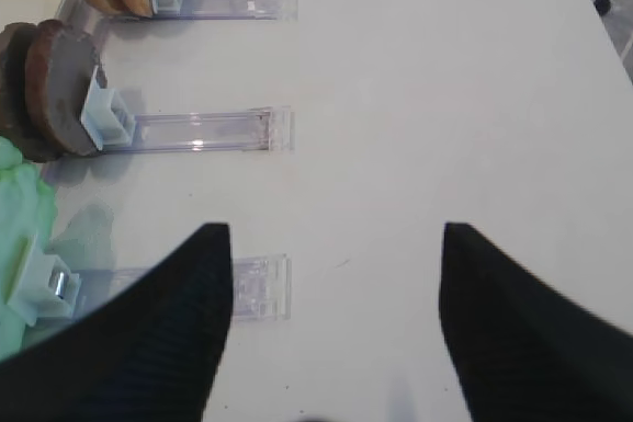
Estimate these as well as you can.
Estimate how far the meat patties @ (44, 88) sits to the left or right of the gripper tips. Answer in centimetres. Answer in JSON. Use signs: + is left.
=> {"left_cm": 17.3}
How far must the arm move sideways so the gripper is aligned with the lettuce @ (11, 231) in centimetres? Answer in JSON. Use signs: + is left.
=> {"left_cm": 17.1}
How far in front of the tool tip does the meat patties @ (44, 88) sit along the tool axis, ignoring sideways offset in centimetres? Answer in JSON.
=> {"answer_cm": 20.9}
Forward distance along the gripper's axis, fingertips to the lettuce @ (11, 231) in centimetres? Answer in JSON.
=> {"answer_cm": 14.5}
